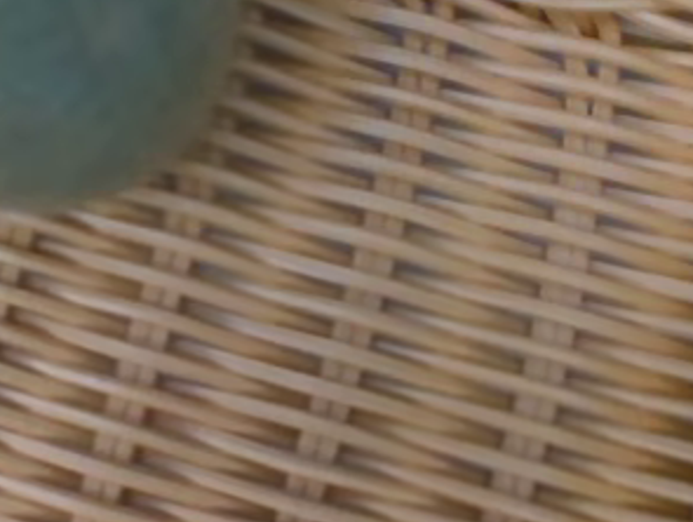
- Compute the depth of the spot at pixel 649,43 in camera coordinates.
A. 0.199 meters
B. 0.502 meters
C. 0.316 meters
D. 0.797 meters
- A
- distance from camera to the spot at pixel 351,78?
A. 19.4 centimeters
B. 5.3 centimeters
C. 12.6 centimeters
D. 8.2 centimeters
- A
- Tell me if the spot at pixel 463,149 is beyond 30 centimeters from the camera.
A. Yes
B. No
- B
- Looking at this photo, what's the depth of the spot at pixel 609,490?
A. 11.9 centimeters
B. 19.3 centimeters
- B
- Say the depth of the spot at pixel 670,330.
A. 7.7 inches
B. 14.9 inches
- A
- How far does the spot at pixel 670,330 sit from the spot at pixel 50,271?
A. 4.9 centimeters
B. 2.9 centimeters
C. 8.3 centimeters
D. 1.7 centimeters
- C
